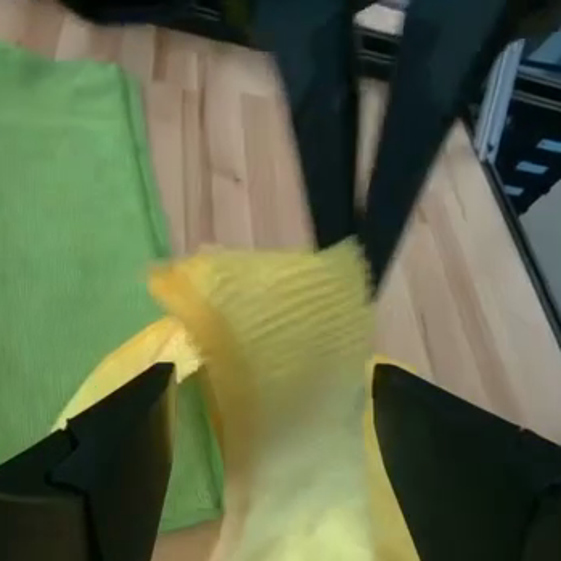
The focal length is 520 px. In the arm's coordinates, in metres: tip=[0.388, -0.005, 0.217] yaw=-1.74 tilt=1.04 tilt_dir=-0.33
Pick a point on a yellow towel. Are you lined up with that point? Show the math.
Yellow towel: pixel (267, 327)
Spot straight below the gripper: (270, 392)
Gap right in the picture ≈ -0.004 m
Gap up in the picture ≈ 0.008 m
Picture right, in the arm's axes = (cos(yaw), sin(yaw)) = (cos(-1.74), sin(-1.74)) = (-0.168, -0.986)
Picture up, in the arm's axes = (-sin(yaw), cos(yaw)) = (0.986, -0.168)
Move = gap right × picture right + gap up × picture up = -0.004 × (-0.168, -0.986) + 0.008 × (0.986, -0.168) = (0.009, 0.003) m
New position = tip + move = (0.388, -0.005) + (0.009, 0.003) = (0.397, -0.002) m
Length of the move = √(0.009² + 0.003²) = 0.009 m
Lined up (within 0.02 m)? 0.009 < 0.02, so yes
